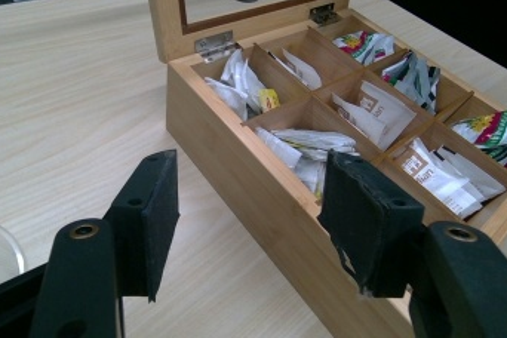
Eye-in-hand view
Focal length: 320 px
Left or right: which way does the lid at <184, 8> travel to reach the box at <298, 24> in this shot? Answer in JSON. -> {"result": "right"}
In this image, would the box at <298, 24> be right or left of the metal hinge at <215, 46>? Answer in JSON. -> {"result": "right"}
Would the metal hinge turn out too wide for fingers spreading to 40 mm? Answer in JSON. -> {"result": false}
